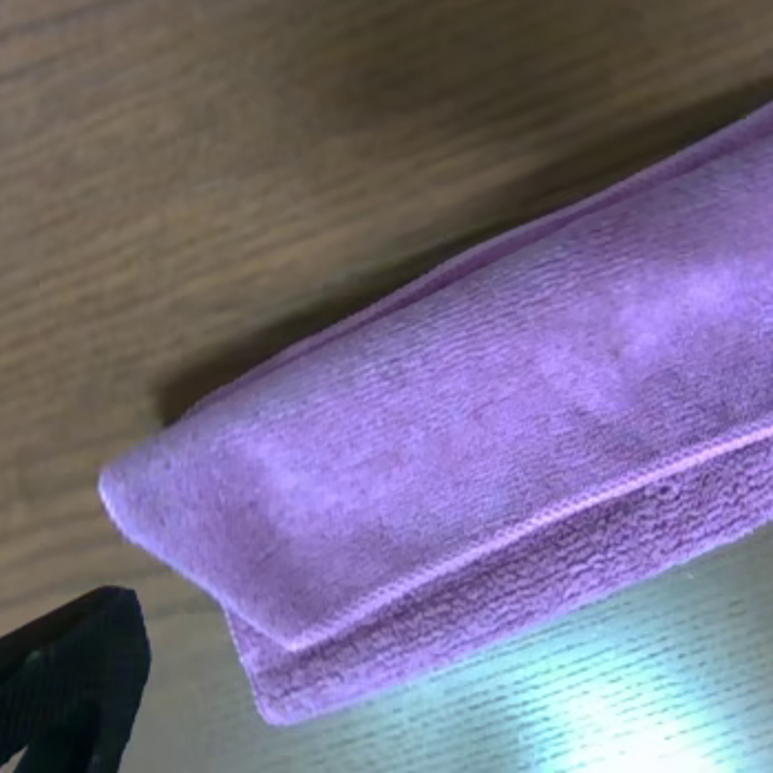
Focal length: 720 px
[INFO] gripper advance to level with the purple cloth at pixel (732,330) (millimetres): 111
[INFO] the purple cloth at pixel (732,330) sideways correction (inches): 2.9 right
